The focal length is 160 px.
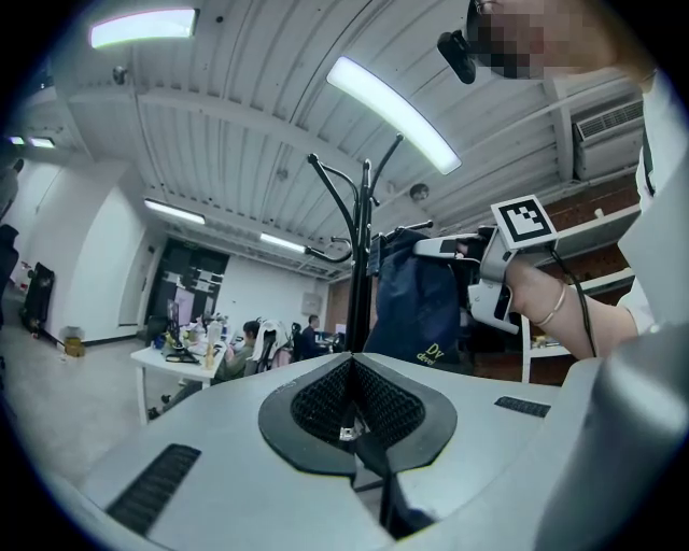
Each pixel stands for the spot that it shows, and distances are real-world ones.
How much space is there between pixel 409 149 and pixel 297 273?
399.8 centimetres

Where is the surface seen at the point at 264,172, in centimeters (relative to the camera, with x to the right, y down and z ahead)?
(-111.4, -136.0, 182.8)

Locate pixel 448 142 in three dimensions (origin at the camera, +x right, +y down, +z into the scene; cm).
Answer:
(101.8, -133.7, 121.9)

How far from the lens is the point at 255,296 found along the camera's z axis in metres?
3.81

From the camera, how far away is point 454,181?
1.66m

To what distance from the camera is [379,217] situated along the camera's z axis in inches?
101.82

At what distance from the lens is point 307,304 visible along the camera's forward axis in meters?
4.54

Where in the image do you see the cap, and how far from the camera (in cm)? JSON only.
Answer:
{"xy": [415, 297], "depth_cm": 22.0}

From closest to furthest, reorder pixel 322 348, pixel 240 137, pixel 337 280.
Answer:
1. pixel 240 137
2. pixel 322 348
3. pixel 337 280

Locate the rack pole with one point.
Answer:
(366, 249)

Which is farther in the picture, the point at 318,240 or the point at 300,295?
the point at 300,295

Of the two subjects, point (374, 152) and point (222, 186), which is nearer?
point (374, 152)

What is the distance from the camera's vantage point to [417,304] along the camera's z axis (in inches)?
8.62

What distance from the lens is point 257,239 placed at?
136.23 inches

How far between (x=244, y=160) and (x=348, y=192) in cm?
144.0

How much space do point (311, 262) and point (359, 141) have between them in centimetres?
318.2

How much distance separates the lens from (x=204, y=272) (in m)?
3.28

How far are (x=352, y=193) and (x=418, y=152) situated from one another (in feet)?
3.29

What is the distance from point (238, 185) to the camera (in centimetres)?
201.2
